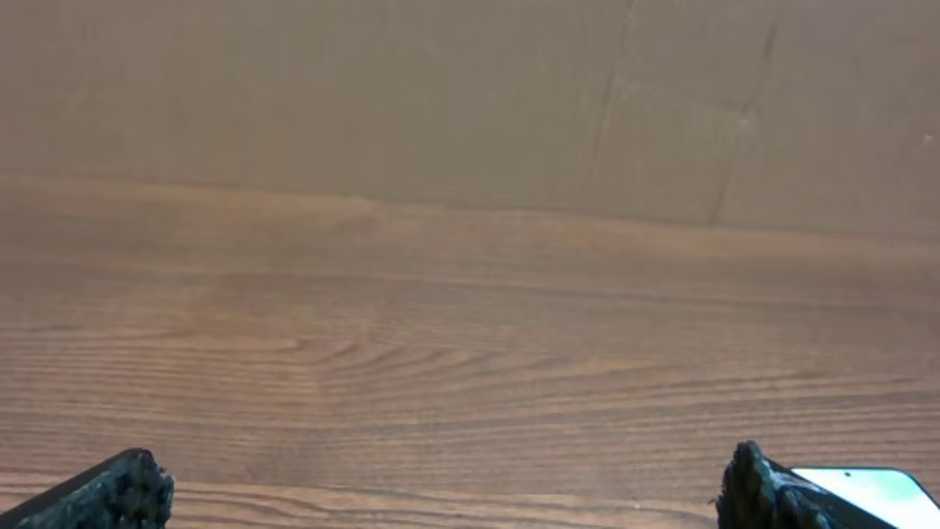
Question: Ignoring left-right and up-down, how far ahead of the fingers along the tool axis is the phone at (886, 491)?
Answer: It's 15.9 centimeters.

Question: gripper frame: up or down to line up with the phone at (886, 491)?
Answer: It's down.

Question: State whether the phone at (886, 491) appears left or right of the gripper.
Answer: right

